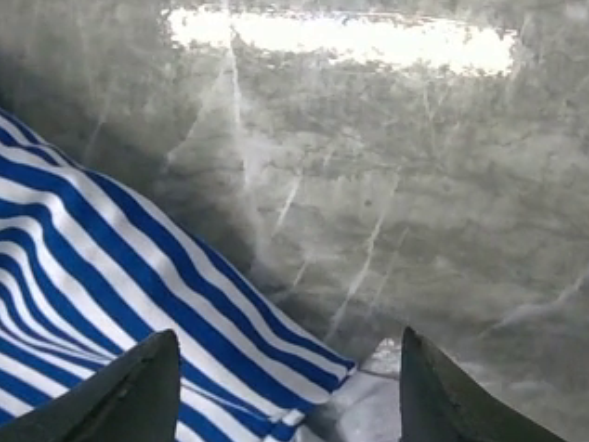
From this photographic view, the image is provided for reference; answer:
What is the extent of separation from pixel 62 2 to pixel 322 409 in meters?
0.13

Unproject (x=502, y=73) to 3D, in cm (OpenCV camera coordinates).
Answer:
(4.4, -3.1, 15.4)

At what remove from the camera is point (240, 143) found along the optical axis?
185mm

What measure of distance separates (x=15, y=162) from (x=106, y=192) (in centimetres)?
2.4

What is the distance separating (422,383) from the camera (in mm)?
113

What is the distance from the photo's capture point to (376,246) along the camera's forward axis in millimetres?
173

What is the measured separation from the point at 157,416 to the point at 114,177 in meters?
0.09

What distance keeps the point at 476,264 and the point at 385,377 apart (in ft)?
0.11

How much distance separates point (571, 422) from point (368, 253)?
0.06m

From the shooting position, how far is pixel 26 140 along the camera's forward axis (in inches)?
7.48

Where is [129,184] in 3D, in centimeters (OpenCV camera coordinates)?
(-4.5, -1.0, 20.2)

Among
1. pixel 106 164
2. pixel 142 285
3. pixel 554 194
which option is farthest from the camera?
pixel 106 164

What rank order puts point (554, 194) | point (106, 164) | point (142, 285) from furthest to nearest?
1. point (106, 164)
2. point (142, 285)
3. point (554, 194)

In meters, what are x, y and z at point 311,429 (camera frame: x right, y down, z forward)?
(0.004, 0.050, 0.172)

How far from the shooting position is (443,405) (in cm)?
10.0

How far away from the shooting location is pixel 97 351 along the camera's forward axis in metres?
0.18

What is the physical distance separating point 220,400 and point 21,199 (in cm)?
7.0

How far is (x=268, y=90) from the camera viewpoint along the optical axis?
7.05 inches

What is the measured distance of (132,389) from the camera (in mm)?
112

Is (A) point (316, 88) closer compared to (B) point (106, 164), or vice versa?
(A) point (316, 88)

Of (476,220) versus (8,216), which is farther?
(8,216)

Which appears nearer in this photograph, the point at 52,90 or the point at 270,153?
the point at 270,153

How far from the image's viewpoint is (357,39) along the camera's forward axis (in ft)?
0.55
